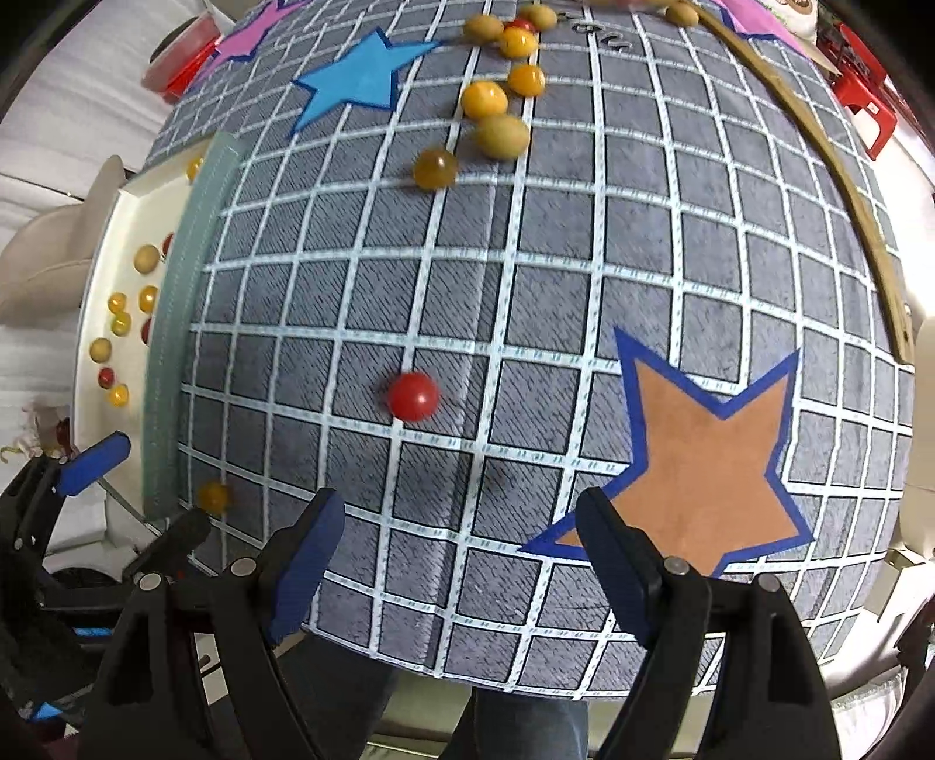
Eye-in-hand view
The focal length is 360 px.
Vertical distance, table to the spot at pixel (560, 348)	0.0 cm
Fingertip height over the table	2.5 cm
